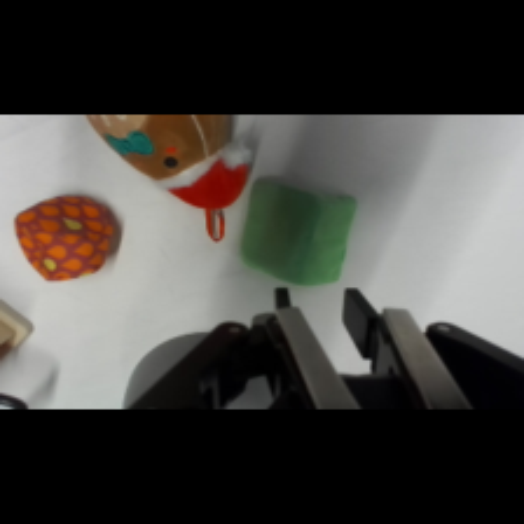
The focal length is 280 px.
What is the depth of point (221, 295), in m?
0.285
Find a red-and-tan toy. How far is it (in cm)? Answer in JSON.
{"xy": [188, 157], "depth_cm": 19.0}
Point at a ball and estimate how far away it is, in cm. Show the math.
Location: (69, 235)
Endpoints: (56, 197), (82, 274)
Span in the image = √((82 - 56)² + (274 - 197)²) = 81 px
Real span ≈ 6.5 cm
Distance = focal length × real span / span in the image = 280 × 6.5 / 81 = 22.5 cm
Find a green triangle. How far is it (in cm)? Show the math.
Location: (298, 230)
Endpoints: (246, 222), (346, 245)
Span in the image = √((346 - 246)² + (245 - 222)²) = 103 px
Real span ≈ 9.3 cm
Distance = focal length × real span / span in the image = 280 × 9.3 / 103 = 25.3 cm
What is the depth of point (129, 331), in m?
0.288
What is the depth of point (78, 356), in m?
0.292
